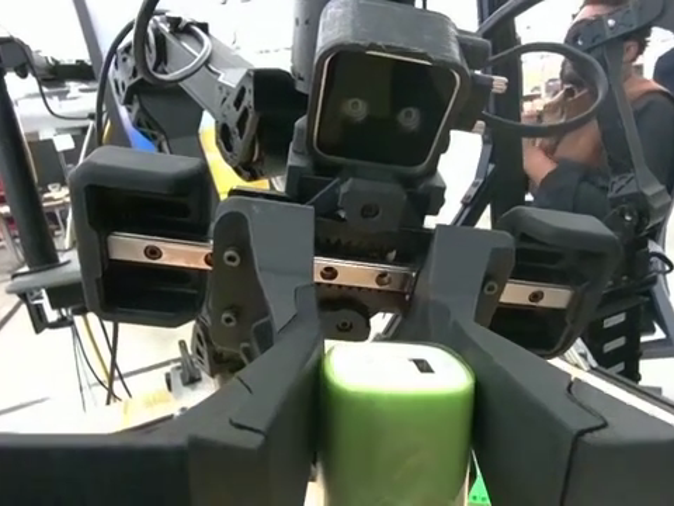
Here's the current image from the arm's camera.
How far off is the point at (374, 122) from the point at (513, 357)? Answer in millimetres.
98 mm

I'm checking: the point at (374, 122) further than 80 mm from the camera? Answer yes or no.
Yes

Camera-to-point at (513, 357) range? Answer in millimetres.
82 mm

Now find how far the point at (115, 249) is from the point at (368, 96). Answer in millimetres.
97 mm

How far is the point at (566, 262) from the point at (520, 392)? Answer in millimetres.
115 mm

